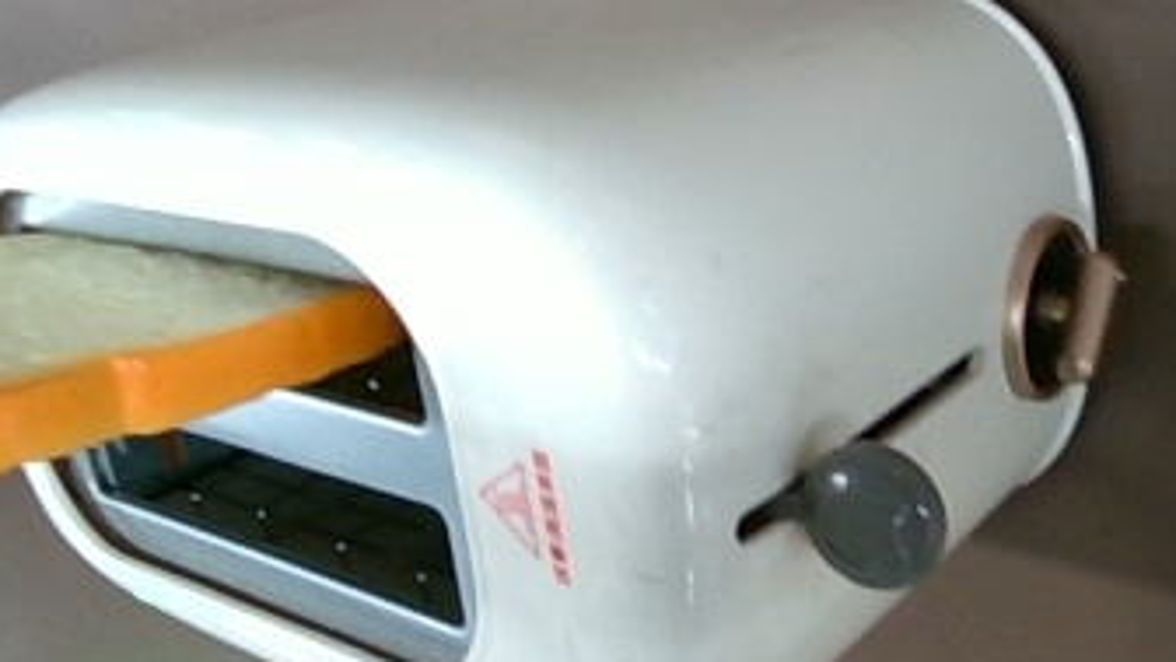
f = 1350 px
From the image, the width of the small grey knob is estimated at 2cm.
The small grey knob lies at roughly 20cm from the camera.
